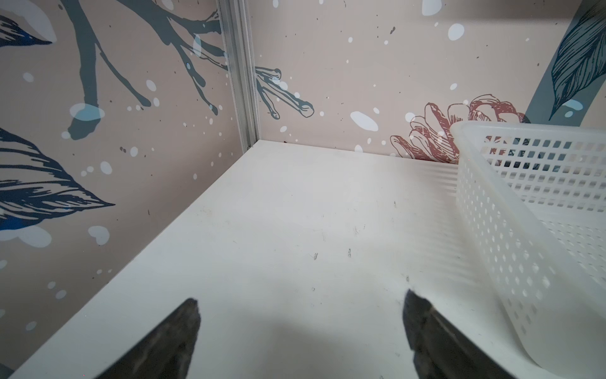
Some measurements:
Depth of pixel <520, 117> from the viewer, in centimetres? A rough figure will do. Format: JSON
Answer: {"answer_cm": 39}
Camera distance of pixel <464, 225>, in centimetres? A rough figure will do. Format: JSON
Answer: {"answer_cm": 28}
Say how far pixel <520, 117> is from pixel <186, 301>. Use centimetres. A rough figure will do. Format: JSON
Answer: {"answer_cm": 56}
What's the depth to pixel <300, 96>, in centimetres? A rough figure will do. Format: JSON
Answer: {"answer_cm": 48}
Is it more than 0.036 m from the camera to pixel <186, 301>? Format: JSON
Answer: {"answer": true}
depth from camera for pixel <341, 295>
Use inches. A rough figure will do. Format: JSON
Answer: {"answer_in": 8}
